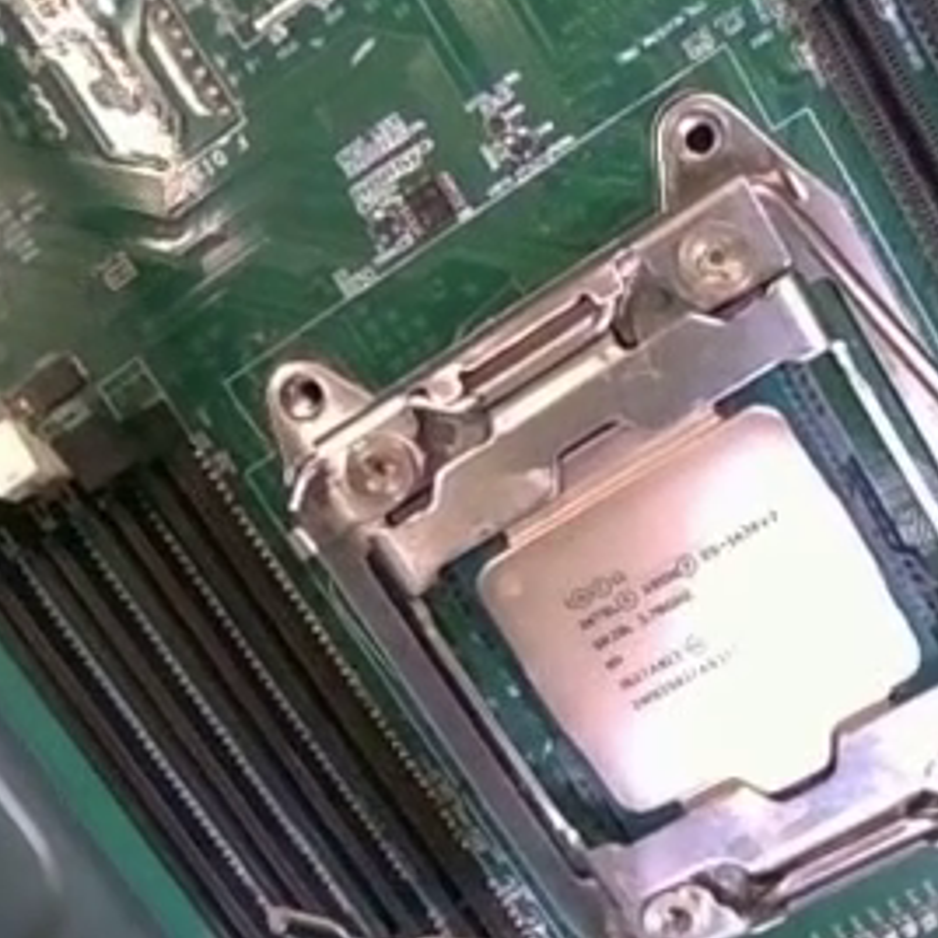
How wide is the small square silver-topped cpu where the fingers would close on it? A rough figure will do. Answer in a sentence. To fit around the small square silver-topped cpu, the fingers should spread 4 cm.
